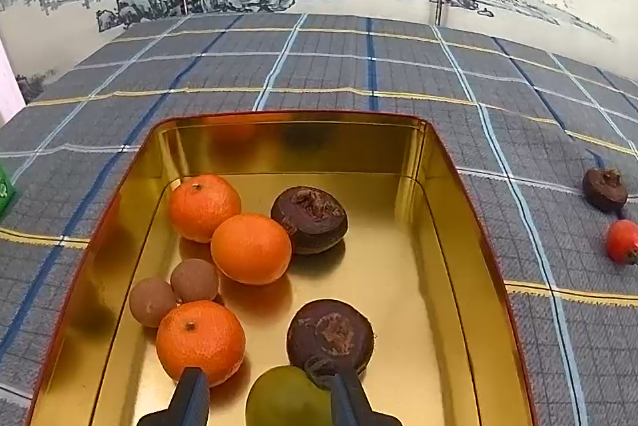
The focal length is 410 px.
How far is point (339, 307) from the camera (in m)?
0.17
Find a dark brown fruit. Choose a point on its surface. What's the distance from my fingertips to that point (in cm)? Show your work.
Where the fingertips would meet: at (267, 379), depth ≈ 13.1 cm
Dark brown fruit: at (312, 217), depth ≈ 21.5 cm
Forward = object depth - fingertip depth = 21.5 - 13.1 = 8.4 cm
Right of the fingertips ≈ 2.4 cm
Down from the fingertips ≈ -6.4 cm
Straight-line distance = √(forward² + right² + down²) = √(8.4² + 2.4² + (-6.4)²) = 10.8 cm
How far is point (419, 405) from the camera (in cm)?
16.9
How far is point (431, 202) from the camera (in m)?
0.23
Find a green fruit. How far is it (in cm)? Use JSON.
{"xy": [290, 415], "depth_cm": 14.1}
